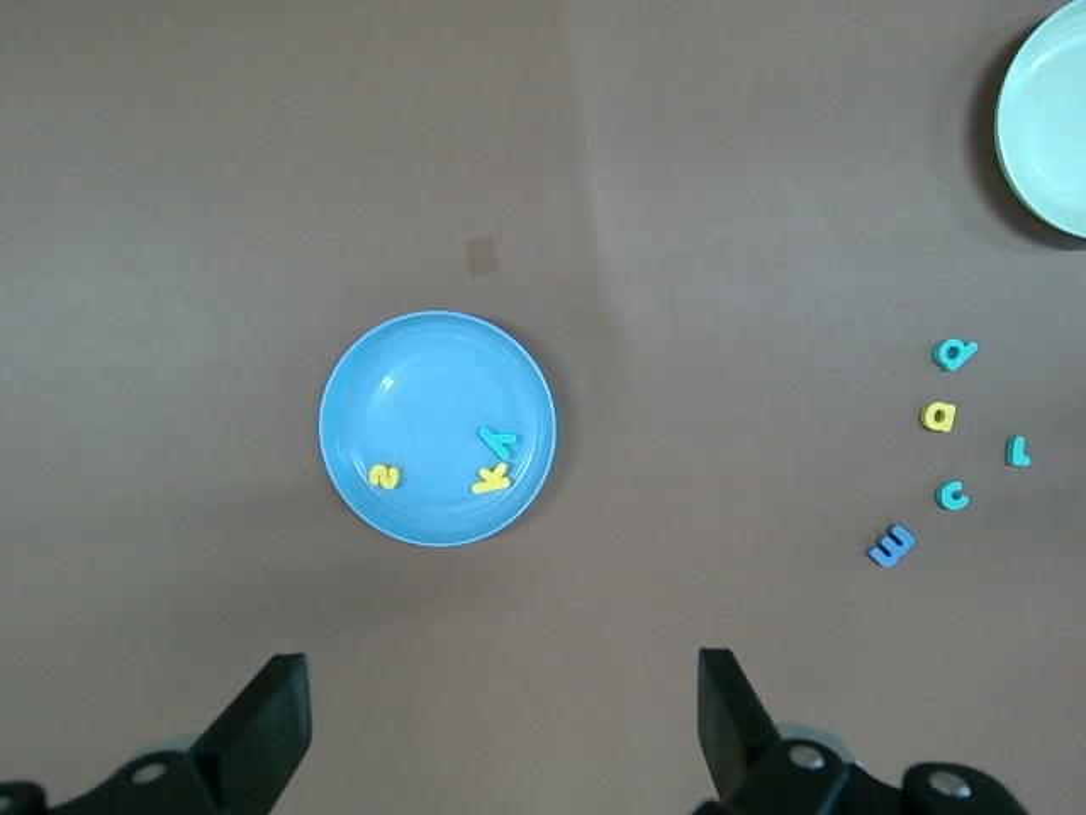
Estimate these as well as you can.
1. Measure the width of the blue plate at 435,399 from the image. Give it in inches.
7.8 inches
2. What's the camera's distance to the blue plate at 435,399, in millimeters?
568 millimeters
